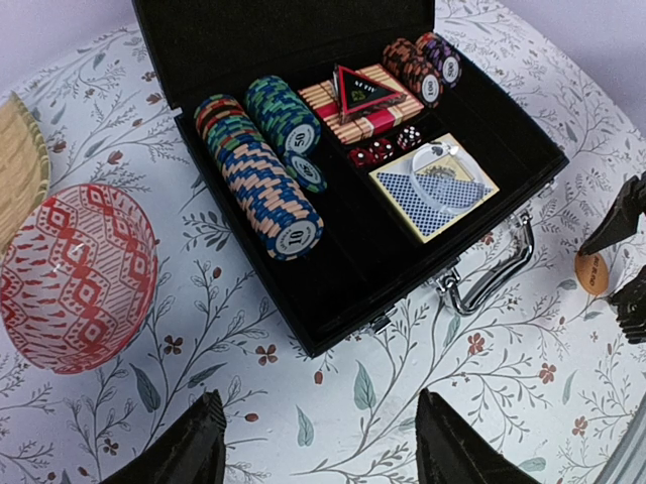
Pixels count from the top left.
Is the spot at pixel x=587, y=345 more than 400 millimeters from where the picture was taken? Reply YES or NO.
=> NO
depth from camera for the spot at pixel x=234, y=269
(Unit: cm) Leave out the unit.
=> 23.0
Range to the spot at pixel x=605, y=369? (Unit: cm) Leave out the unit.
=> 21.8
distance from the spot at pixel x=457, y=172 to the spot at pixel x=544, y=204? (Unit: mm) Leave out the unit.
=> 118
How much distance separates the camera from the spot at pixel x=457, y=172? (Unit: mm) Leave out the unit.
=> 246
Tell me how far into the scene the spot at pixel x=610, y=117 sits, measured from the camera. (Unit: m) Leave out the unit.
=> 0.374
